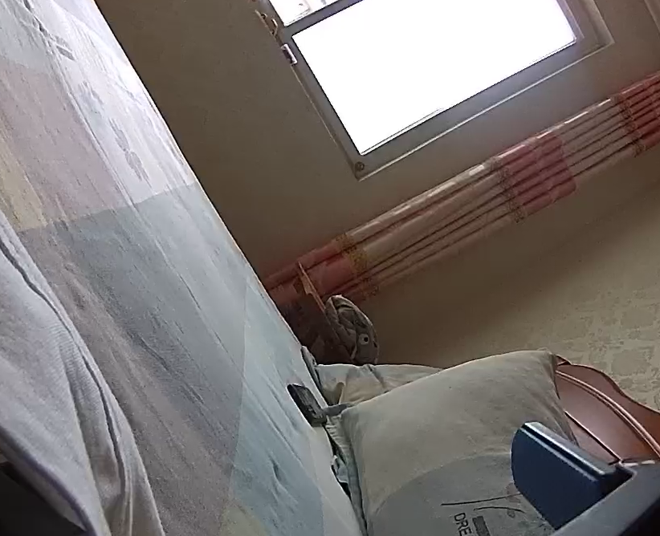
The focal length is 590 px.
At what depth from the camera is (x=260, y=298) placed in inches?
50.66

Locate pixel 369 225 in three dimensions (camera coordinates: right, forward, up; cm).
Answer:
(15.7, 237.0, 17.0)

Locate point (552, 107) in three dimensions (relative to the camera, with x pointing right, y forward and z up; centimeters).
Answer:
(99.7, 249.1, 72.1)

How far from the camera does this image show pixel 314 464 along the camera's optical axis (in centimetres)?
79.8

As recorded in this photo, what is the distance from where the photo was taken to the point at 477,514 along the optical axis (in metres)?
0.695

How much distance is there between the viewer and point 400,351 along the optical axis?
7.847 feet

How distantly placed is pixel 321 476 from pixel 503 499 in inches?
9.93

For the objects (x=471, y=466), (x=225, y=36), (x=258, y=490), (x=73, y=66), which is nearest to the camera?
(x=258, y=490)

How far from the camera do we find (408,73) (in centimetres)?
252.7

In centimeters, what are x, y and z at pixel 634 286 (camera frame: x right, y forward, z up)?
(104.2, 186.3, -5.6)

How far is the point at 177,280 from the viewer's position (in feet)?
2.141

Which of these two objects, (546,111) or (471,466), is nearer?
(471,466)

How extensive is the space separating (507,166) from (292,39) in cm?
102.8

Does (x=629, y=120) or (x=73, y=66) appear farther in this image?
(x=629, y=120)

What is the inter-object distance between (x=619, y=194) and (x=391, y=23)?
1.281m

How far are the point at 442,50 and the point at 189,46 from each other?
1.095 meters

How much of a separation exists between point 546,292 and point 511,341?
31.9 centimetres

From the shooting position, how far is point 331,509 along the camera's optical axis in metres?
0.720

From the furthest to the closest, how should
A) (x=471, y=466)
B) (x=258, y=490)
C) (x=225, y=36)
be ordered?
(x=225, y=36) > (x=471, y=466) > (x=258, y=490)

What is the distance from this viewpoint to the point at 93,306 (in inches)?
15.65

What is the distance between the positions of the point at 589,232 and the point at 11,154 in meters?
2.492

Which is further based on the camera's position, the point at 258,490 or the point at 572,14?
the point at 572,14

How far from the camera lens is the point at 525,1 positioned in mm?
2513
